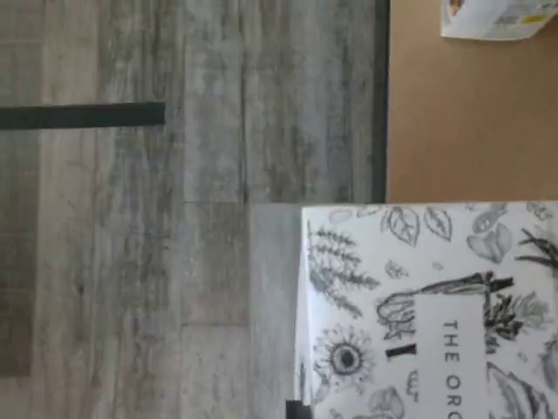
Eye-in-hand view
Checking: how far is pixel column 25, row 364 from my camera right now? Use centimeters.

Its depth is about 41.9 centimeters.

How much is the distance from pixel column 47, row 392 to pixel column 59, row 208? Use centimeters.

About 14.5 centimeters, straight-line.

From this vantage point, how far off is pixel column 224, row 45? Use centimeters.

Estimated at 42.4 centimeters.

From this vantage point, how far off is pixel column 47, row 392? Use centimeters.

Maybe 41.7 centimeters.

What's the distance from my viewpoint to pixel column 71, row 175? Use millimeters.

Looks like 426 millimeters.

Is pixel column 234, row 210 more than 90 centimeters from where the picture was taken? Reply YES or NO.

NO.

